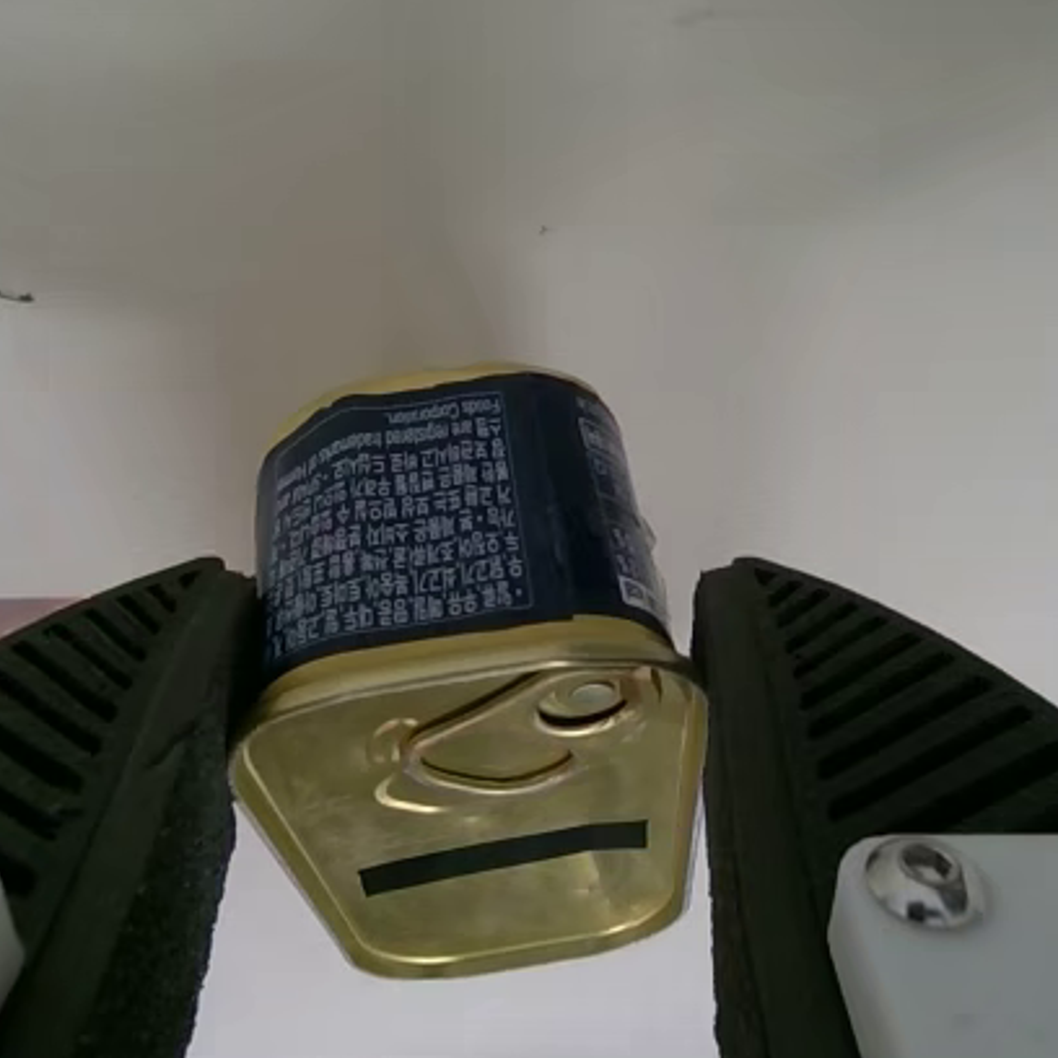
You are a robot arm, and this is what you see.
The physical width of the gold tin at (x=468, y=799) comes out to 4.8 cm.
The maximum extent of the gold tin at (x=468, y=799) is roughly 8.3 cm.
